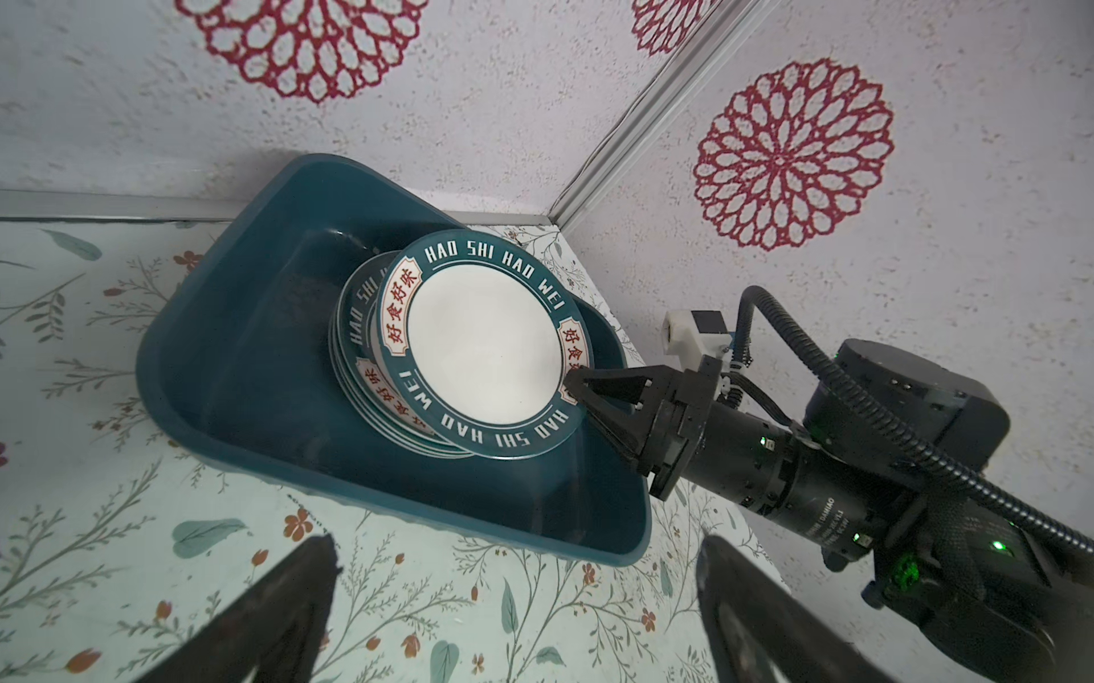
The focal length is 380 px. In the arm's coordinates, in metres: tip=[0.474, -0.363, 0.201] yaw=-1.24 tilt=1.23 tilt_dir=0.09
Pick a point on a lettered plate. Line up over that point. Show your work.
Lettered plate: pixel (480, 325)
Where the gripper would land: (322, 629)
Offset right in the image ≈ 0.048 m
Offset up in the image ≈ 0.180 m
Image right, in the arm's axes = (cos(yaw), sin(yaw)) = (cos(-1.24), sin(-1.24)) = (0.325, -0.946)
Image up, in the arm's axes = (-sin(yaw), cos(yaw)) = (0.946, 0.325)
Move = offset right × image right + offset up × image up = 0.048 × (0.325, -0.946) + 0.180 × (0.946, 0.325) = (0.186, 0.013) m
New position = tip + move = (0.474, -0.363) + (0.186, 0.013) = (0.660, -0.350) m
Length of the move = √(0.186² + 0.013²) = 0.186 m
Lined up before the move (within 0.02 m)? 0.186 ≥ 0.02, so no
